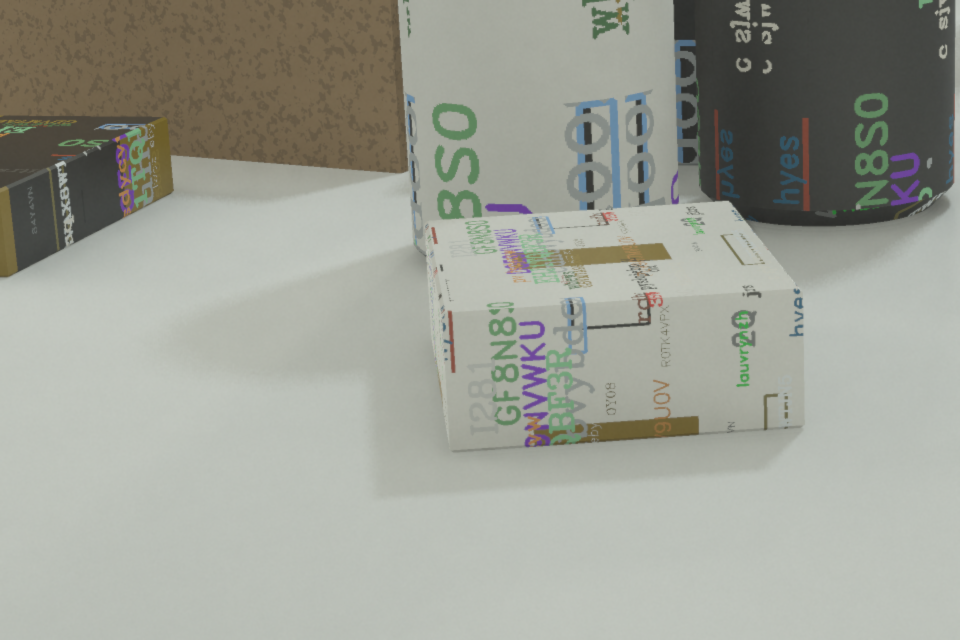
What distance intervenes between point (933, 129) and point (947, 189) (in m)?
0.021

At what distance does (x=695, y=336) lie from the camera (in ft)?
1.481

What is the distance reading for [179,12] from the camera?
75.7cm

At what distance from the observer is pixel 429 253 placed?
0.503 m

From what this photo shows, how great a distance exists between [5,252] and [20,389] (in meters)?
0.109

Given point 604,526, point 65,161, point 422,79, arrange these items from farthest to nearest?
point 65,161 → point 422,79 → point 604,526

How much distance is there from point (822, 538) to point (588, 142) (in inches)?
7.74

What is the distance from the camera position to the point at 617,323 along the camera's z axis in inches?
17.70

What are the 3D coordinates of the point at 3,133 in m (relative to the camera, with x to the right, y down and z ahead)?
(-0.149, -0.058, 0.693)

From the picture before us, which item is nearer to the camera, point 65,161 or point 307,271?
point 307,271

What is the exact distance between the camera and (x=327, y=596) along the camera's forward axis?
38.6cm

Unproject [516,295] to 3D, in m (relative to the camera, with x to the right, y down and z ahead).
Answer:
(0.008, -0.005, 0.457)

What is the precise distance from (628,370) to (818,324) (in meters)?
0.094

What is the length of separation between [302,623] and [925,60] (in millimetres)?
310

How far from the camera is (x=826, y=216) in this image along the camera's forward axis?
62.0cm

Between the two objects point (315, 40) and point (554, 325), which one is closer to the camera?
point (554, 325)

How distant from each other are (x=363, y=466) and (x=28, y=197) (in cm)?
21.4

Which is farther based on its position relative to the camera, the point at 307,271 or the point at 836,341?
the point at 307,271

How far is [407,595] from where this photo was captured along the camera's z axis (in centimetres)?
38.5

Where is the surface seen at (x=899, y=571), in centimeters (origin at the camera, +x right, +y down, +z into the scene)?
(7.3, 4.4, 38.3)

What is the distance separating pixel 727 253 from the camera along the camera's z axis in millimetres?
481

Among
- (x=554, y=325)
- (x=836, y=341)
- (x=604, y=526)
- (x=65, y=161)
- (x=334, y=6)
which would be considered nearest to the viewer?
(x=604, y=526)

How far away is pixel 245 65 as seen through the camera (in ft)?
2.452
